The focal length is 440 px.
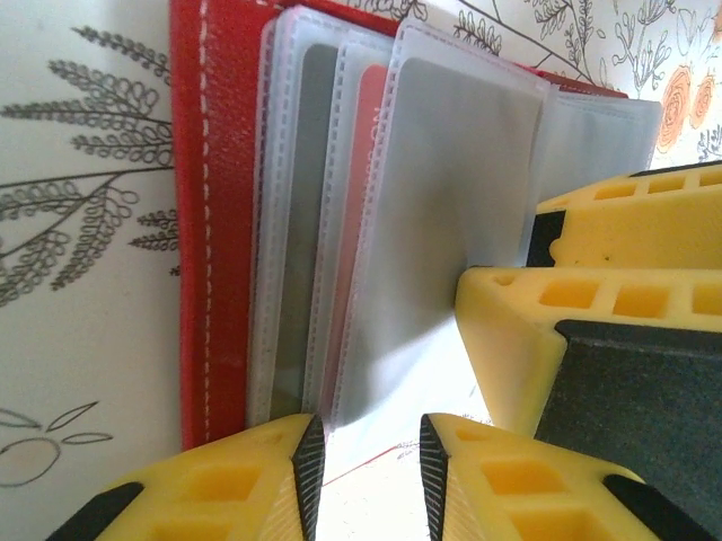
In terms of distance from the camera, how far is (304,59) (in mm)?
65

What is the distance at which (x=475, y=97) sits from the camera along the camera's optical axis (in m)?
0.091

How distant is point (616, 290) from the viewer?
77mm

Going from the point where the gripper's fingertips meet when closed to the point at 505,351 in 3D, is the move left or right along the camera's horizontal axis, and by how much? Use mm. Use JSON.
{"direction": "right", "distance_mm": 26}

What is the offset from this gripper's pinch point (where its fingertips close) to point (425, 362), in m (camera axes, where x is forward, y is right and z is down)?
(0.020, 0.014, -0.011)

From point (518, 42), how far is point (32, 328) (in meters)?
0.122

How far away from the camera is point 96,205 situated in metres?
0.062

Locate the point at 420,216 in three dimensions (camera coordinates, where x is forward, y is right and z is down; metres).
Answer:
(0.092, 0.012, -0.011)

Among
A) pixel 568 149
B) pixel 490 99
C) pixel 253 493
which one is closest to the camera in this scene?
pixel 253 493

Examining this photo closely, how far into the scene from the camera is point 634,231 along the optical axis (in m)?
0.112

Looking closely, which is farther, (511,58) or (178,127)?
(511,58)

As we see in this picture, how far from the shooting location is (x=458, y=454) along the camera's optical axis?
7.1 centimetres

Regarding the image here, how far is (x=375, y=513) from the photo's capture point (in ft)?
0.438

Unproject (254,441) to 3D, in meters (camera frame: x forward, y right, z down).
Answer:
(0.077, -0.019, 0.030)

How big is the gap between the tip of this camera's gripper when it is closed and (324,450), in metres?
0.014

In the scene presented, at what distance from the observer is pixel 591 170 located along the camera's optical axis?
14.6cm

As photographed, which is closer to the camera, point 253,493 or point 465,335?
point 253,493

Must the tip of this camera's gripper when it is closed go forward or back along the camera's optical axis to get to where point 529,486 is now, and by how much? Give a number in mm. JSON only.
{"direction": "back", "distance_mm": 23}

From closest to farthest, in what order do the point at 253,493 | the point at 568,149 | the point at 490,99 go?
1. the point at 253,493
2. the point at 490,99
3. the point at 568,149

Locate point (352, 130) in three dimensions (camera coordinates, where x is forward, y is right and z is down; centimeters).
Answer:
(7.5, -0.2, -2.4)

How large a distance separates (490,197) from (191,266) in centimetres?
7.0

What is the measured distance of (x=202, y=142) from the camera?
61mm

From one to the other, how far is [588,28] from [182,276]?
139 mm

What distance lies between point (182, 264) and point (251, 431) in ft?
0.110

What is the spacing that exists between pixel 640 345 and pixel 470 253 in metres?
0.049

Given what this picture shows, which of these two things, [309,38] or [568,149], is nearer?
[309,38]

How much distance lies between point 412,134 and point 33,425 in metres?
0.079
